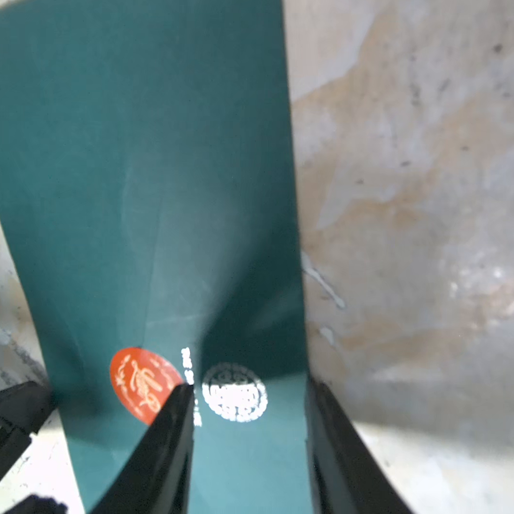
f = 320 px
Q: What planar move lines the claw up with the dark green envelope seen at 121,81, no forward motion?
A: 3.2 cm to the left, 8.0 cm up.
Q: How much more forward travel do the fingers need to be level with the dark green envelope seen at 121,81?
A: 2.8 cm.
